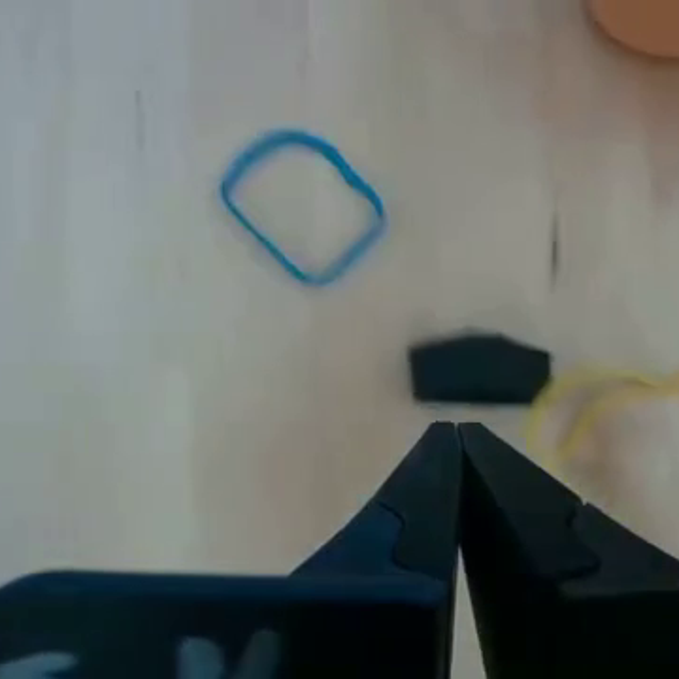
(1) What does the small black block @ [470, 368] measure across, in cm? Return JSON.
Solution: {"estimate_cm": 2.6}
